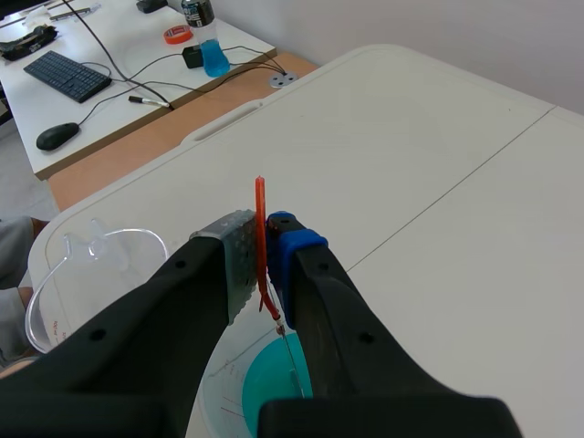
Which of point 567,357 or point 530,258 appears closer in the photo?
point 567,357

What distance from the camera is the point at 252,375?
238 mm

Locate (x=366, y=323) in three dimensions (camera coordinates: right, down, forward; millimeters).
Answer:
(13, 20, 68)

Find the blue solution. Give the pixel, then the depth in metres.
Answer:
(271, 391), 0.229 metres

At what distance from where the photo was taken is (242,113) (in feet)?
1.592

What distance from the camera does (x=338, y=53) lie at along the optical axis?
839 mm

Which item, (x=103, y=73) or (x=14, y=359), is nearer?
(x=14, y=359)

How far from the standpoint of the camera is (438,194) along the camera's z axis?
0.355 metres

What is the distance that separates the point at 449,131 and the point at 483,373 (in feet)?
0.860

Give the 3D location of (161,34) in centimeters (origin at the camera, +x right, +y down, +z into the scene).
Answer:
(-44.8, -60.1, 116.2)

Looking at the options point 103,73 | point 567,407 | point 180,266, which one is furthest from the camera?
point 103,73

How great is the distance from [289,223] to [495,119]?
0.385m

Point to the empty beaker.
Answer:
[87, 274]

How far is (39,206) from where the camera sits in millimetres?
1782

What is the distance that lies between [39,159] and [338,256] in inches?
32.90

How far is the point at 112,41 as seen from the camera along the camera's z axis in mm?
1184

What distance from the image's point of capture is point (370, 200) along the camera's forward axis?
1.189 ft

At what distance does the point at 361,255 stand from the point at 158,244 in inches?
8.01

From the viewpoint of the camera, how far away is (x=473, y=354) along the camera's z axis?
0.862 ft

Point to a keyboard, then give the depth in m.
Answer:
[68, 73], 1.055 m
